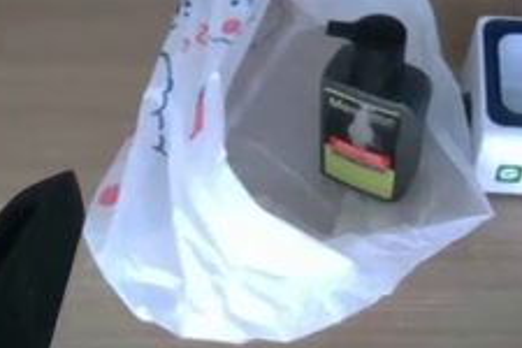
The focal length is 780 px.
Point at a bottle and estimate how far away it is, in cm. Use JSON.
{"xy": [374, 84], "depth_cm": 45.2}
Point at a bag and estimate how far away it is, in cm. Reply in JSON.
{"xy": [244, 249], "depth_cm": 40.0}
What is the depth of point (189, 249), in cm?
42.3
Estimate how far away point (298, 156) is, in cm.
55.5
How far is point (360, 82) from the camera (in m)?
0.454
